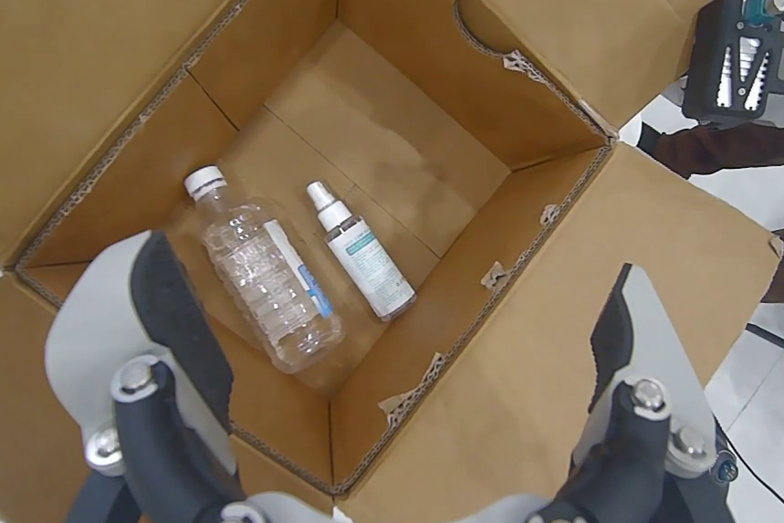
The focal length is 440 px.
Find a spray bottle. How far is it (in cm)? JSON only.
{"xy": [360, 256], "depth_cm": 38.6}
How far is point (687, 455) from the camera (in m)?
0.078
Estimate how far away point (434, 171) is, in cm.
43.1
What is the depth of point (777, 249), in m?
0.253
